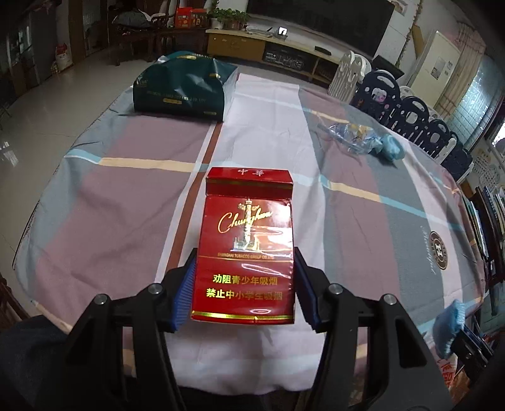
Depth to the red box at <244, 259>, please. Looks like 4.1 inches.
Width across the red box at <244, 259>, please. Around 2.1 inches, I'd say.
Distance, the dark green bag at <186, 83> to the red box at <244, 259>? That's roughly 10.0 inches.
